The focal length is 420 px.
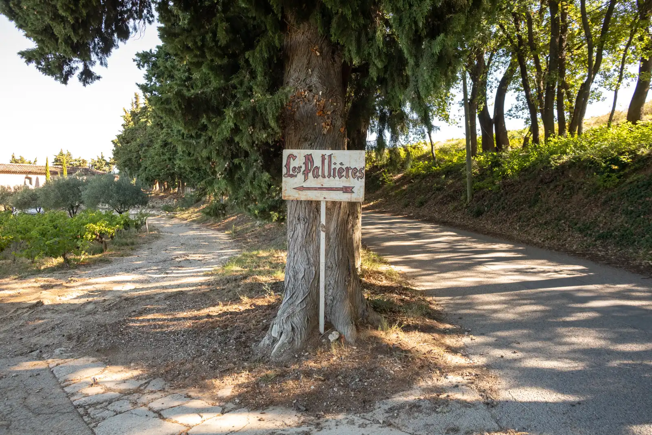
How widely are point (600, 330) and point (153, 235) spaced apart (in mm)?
21560

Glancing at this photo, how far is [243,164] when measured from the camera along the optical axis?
5.30 m

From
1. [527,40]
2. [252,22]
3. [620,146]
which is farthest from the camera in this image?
[527,40]

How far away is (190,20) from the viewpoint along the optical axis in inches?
229

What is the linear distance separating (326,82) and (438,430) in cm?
391

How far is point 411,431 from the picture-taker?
131 inches

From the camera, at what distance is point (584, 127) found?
75.7ft

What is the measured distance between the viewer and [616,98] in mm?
17531

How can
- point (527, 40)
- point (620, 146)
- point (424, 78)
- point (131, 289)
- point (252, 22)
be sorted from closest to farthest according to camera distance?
1. point (424, 78)
2. point (252, 22)
3. point (131, 289)
4. point (620, 146)
5. point (527, 40)

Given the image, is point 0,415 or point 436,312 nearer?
point 0,415

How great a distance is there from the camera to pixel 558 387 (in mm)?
3871

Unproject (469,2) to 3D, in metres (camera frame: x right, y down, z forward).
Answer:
(1.62, -2.43, 4.79)

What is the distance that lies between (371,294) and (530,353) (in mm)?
2704

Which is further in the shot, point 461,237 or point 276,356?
point 461,237

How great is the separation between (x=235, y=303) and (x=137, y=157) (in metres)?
31.6

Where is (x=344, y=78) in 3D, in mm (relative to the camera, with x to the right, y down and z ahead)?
(260, -1898, 5797)

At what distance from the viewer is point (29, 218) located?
52.2 feet

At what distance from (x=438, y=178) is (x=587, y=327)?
19972 mm

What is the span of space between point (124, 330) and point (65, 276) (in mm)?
6311

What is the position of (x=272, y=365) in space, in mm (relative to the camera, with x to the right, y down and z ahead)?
(-571, 1589, 4547)

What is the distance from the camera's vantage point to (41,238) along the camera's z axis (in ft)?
38.4

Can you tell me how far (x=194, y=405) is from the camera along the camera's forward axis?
389 cm

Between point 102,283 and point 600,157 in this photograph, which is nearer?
point 102,283
